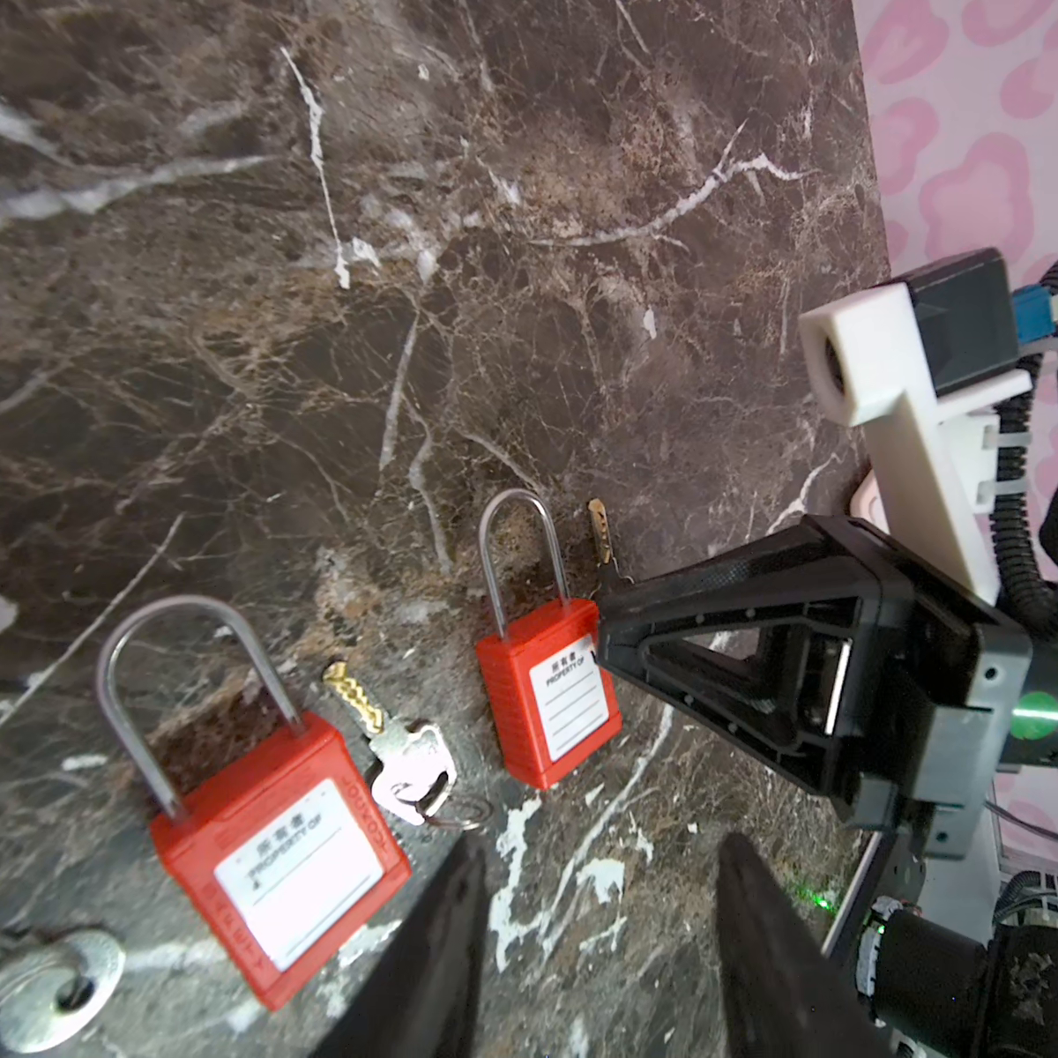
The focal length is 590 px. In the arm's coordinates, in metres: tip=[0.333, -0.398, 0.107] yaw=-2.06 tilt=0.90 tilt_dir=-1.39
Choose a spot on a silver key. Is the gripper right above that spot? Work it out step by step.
Silver key: pixel (48, 986)
Going straight down, the gripper lands at: (344, 740)
Gap right in the image: about -0.058 m
Gap up in the image: about -0.033 m
Image right, in the arm's axes = (cos(yaw), sin(yaw)) = (cos(-2.06), sin(-2.06)) = (-0.470, -0.883)
Image up, in the arm's axes = (-sin(yaw), cos(yaw)) = (0.883, -0.470)
Move = gap right * image right + gap up * image up = -0.058 * (-0.470, -0.883) + (-0.033) * (0.883, -0.470) = (-0.002, 0.067) m
Target = tip + move = (0.333, -0.398) + (-0.002, 0.067) = (0.331, -0.331) m
Distance to move = sqrt((-0.002)^2 + 0.067^2) = 0.067 m
Lined up (within 0.02 m)? 0.067 >= 0.02, so no
